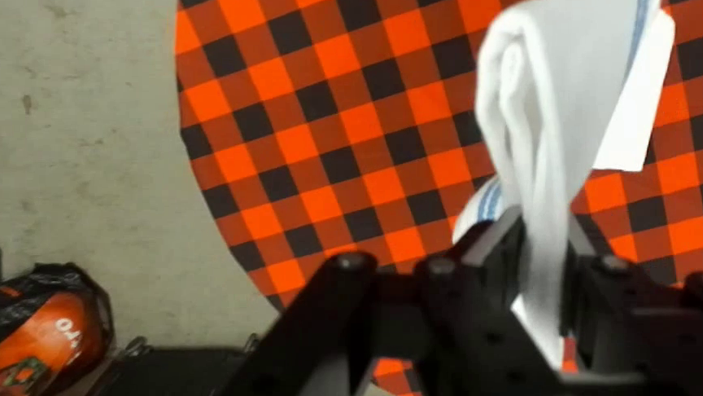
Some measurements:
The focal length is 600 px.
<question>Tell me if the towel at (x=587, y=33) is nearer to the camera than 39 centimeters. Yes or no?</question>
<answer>Yes.</answer>
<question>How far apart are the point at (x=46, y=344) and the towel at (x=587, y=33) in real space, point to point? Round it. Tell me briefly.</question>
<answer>Around 196 centimeters.</answer>
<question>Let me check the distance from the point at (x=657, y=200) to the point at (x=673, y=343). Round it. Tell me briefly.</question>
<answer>Estimated: 63 centimeters.</answer>
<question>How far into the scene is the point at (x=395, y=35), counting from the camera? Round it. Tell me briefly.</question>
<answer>Its depth is about 63 centimeters.</answer>
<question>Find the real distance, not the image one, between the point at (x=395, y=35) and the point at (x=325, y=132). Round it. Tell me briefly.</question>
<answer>I get 14 centimeters.</answer>
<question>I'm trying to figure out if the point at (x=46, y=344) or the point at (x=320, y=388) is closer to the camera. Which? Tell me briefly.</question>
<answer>That's the point at (x=320, y=388).</answer>
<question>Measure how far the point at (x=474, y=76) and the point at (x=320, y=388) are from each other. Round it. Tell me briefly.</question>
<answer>approx 58 centimeters</answer>
